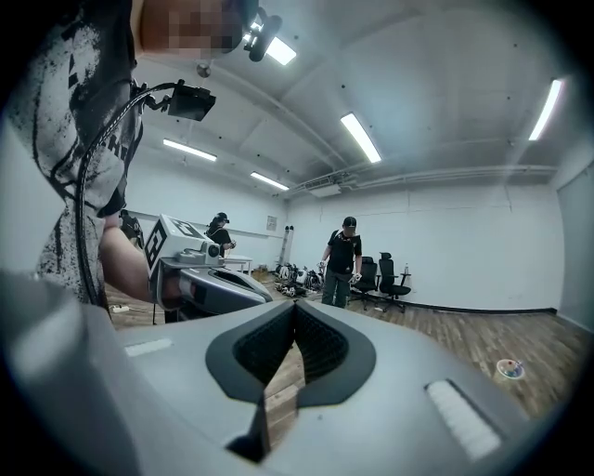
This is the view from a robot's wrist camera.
The depth of point (284, 275) is 4.6 meters.
Point (320, 103) has a depth from the camera of 1.9 meters.
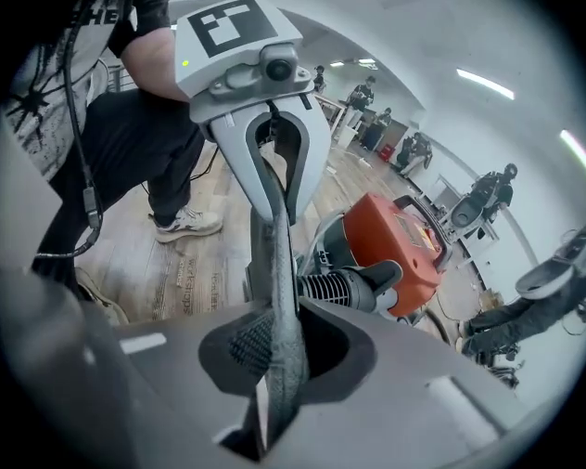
The depth of point (254, 192) is 0.1 meters.
Point (271, 199) has a depth from the camera of 0.1 meters.
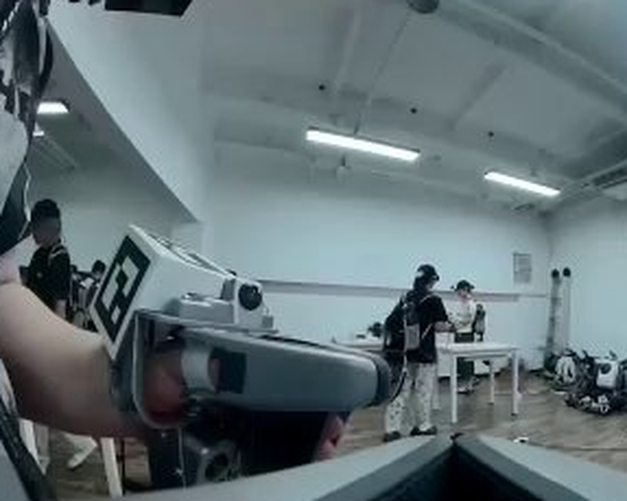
The depth of point (311, 110) is 3.8 meters.
Point (610, 224) has a depth from the camera of 3.7 meters.
